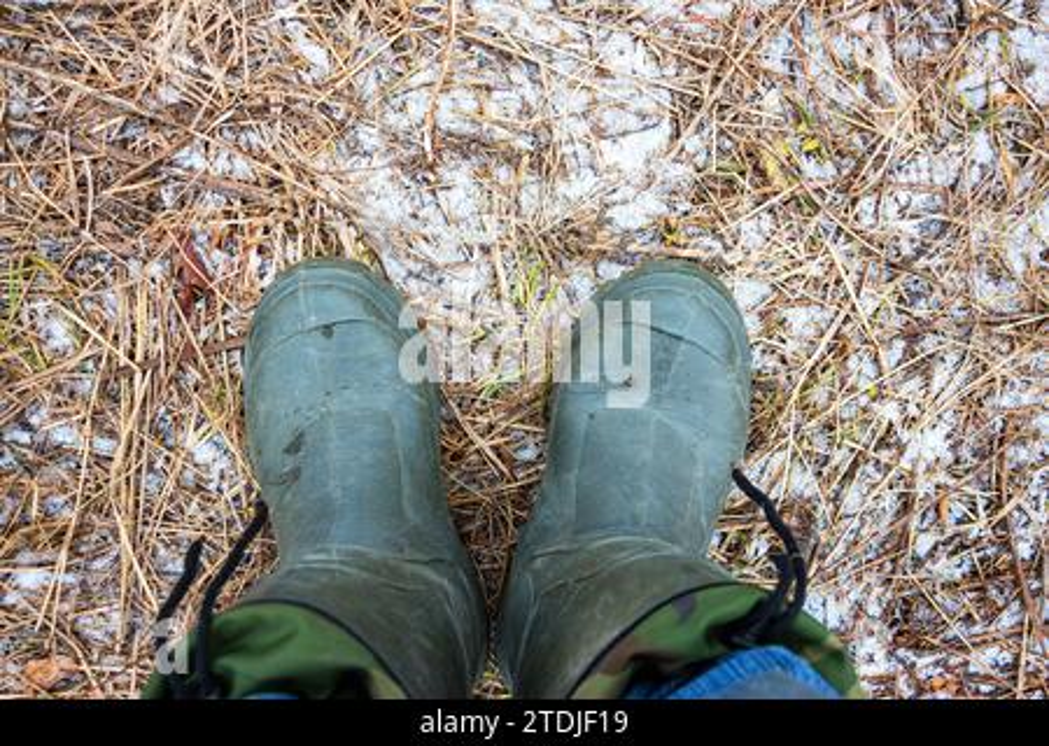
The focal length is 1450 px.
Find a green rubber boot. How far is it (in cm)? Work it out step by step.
Position in the image: (360, 481)
Edges: (294, 266), (425, 695)
Span in the image = sqrt((425 - 294)^2 + (695 - 266)^2) = 449 px
Physical span: about 25.9 cm
Depth = focal length * physical span / span in the image = 1450 * 25.9 / 449 = 83.6 cm
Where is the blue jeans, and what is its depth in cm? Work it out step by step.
Position in the image: (744, 679)
Edges: (628, 691), (819, 674)
Span in the image = sqrt((819 - 628)^2 + (691 - 674)^2) = 192 px
Physical span: about 8.2 cm
Depth = focal length * physical span / span in the image = 1450 * 8.2 / 192 = 61.9 cm
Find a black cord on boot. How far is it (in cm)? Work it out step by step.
Position in the image: (206, 604)
Edges: (178, 698), (259, 500)
Span in the image = sqrt((259 - 178)^2 + (698 - 500)^2) = 214 px
Physical span: about 9.1 cm
Depth = focal length * physical span / span in the image = 1450 * 9.1 / 214 = 61.7 cm
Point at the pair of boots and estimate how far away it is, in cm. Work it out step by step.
Position in the image: (404, 535)
Edges: (194, 549), (768, 507)
Span in the image = sqrt((768 - 194)^2 + (549 - 507)^2) = 576 px
Physical span: about 32.4 cm
Depth = focal length * physical span / span in the image = 1450 * 32.4 / 576 = 81.6 cm
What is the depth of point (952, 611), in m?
0.921
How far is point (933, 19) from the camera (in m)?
0.897
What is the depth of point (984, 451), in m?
0.915
